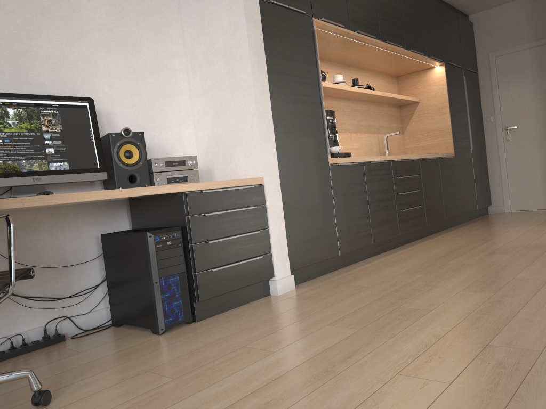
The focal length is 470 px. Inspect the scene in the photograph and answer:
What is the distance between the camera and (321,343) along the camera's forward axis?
1972mm

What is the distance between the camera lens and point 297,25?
3343mm

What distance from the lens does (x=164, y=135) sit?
3145mm

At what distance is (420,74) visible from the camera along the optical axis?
18.6 feet

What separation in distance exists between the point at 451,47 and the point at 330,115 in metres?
2.79

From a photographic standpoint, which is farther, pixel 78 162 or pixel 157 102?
pixel 157 102

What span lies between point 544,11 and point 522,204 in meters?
2.41

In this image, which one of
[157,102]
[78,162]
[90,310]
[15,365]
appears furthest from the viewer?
[157,102]

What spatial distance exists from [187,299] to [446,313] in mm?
1289

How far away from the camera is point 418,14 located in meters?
4.98

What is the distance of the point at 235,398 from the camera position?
5.06 feet

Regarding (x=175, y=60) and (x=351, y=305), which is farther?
(x=175, y=60)

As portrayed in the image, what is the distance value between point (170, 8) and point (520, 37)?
4.81 m

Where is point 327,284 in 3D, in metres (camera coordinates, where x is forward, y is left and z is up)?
(3.12, -0.36, -0.53)

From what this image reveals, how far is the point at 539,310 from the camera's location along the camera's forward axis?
6.81 feet

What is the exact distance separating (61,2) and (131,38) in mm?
455

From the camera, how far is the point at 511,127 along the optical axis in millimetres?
6187

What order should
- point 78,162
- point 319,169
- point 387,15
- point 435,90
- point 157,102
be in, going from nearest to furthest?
point 78,162 < point 157,102 < point 319,169 < point 387,15 < point 435,90

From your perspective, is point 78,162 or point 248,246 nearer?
point 78,162

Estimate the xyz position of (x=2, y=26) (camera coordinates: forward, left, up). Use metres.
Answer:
(2.43, 1.39, 0.92)

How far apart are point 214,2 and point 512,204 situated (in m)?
4.96

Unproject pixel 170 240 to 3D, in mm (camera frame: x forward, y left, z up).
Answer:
(2441, 527, -186)

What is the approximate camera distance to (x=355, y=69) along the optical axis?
16.7 ft
